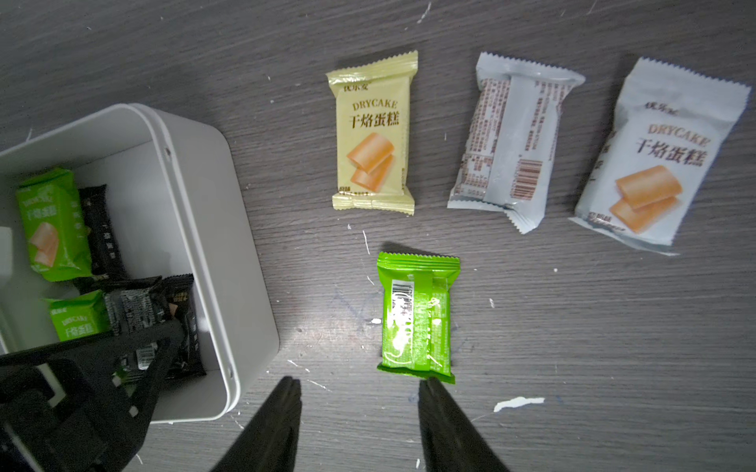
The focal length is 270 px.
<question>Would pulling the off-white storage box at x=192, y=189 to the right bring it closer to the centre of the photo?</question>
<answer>yes</answer>
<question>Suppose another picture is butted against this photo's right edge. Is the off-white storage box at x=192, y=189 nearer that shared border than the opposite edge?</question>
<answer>no</answer>
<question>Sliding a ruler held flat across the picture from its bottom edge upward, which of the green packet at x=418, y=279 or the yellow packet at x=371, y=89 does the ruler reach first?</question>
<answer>the green packet</answer>
